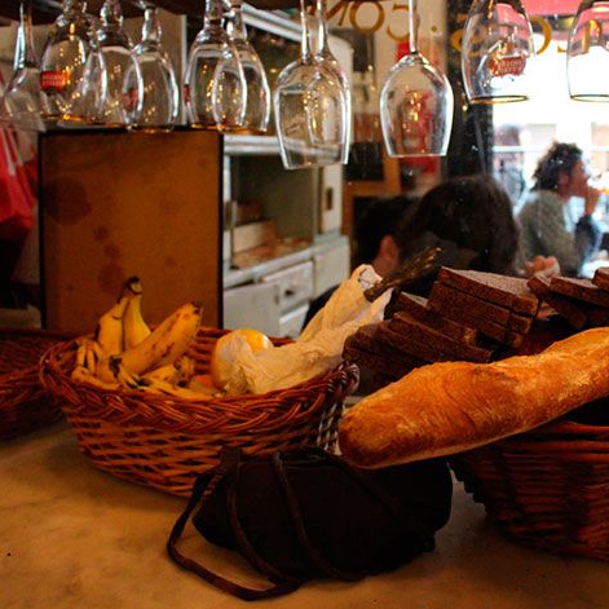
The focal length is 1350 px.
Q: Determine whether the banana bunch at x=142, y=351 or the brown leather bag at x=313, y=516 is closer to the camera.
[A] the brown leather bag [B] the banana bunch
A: [A] the brown leather bag
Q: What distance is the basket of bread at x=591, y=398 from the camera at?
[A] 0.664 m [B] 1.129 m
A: [B] 1.129 m
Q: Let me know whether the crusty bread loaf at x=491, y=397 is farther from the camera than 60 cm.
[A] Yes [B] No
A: [A] Yes
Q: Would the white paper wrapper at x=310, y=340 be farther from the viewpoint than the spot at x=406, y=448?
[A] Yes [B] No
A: [A] Yes
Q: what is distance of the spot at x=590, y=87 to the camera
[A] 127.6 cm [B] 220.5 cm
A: [A] 127.6 cm
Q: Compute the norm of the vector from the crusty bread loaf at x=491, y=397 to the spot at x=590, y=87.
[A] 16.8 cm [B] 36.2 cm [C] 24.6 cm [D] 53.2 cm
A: [B] 36.2 cm
